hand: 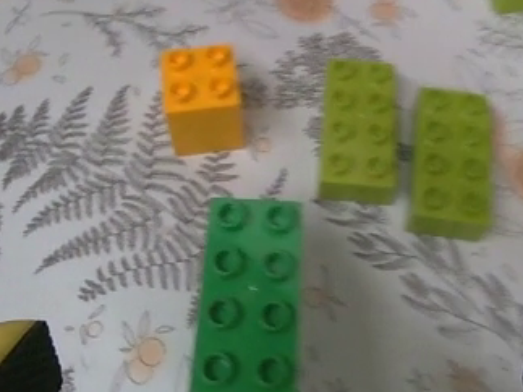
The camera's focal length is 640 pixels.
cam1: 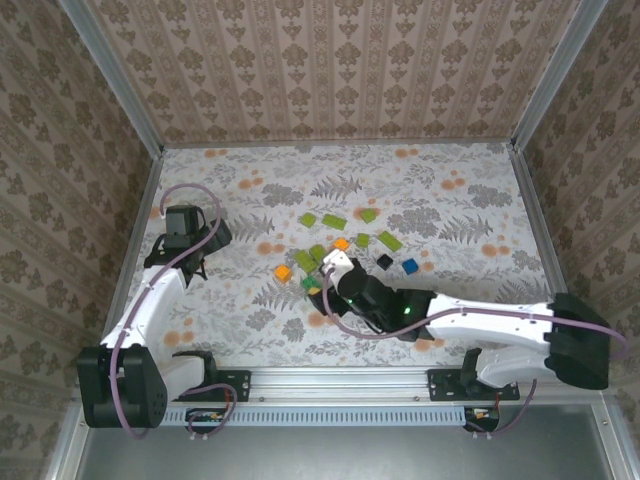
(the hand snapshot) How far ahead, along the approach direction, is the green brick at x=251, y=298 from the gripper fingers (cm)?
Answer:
The green brick at x=251, y=298 lies ahead of the gripper tips, along the gripper axis, by 8.3cm.
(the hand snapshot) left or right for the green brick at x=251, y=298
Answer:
To grasp the green brick at x=251, y=298, the jaws have to slide left.
